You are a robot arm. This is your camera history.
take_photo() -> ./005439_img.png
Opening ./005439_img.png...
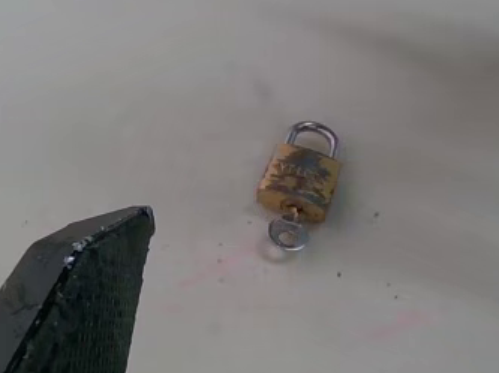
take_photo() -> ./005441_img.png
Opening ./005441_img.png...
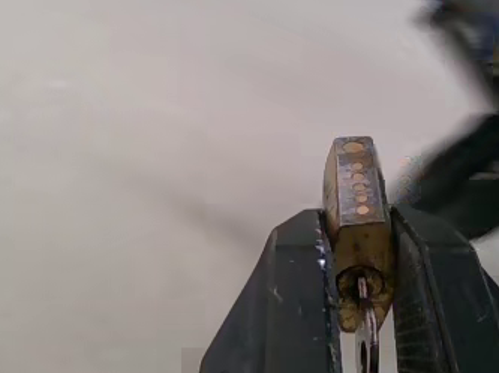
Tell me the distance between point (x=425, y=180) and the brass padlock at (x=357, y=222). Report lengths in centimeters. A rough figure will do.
9 cm
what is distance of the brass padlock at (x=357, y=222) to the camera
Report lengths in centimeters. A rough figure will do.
9 cm
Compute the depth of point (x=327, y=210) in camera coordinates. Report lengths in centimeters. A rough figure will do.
10 cm
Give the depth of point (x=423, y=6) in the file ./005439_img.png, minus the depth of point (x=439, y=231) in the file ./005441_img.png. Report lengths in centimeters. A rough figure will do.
21 cm
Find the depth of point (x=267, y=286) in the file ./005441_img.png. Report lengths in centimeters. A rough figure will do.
7 cm
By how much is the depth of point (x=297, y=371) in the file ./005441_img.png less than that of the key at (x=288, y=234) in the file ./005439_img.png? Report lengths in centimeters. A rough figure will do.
12 cm
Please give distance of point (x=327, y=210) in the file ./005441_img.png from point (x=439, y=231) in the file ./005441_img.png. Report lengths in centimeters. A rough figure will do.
2 cm
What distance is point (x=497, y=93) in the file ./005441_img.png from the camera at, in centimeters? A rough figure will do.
17 cm
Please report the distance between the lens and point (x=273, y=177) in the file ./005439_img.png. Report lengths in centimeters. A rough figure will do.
19 cm
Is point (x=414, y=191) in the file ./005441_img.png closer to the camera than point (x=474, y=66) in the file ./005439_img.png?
Yep
